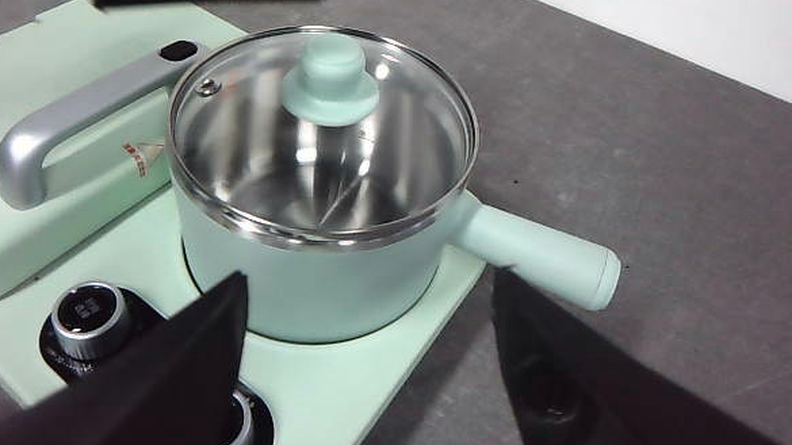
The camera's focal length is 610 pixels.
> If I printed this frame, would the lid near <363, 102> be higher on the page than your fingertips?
yes
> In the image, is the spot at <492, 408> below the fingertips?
yes
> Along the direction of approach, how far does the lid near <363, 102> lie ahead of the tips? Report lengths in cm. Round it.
approximately 18 centimeters
